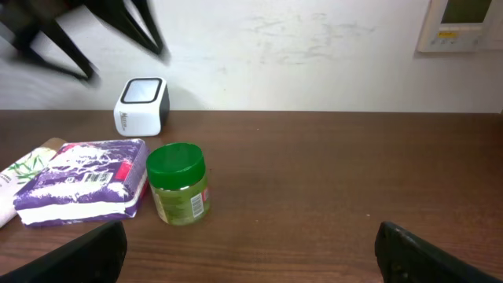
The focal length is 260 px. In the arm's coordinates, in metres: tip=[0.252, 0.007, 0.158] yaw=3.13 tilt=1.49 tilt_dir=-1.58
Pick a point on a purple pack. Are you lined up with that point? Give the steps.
Purple pack: at (88, 187)
Spot straight below the gripper: below the image
Offset right in the image ≈ -0.193 m
Offset up in the image ≈ 0.168 m
Image right, in the arm's axes = (cos(yaw), sin(yaw)) = (cos(3.13), sin(3.13)) = (-1.000, 0.012)
Image up, in the arm's axes = (-sin(yaw), cos(yaw)) = (-0.012, -1.000)
Move = offset right × image right + offset up × image up = -0.193 × (-1.000, 0.012) + 0.168 × (-0.012, -1.000) = (0.191, -0.170) m
Target = tip + move = (0.252, 0.007) + (0.191, -0.170) = (0.443, -0.163) m
Length of the move = √(0.191² + (-0.170)²) = 0.256 m
Lined up (within 0.02 m)? 0.256 ≥ 0.02, so no
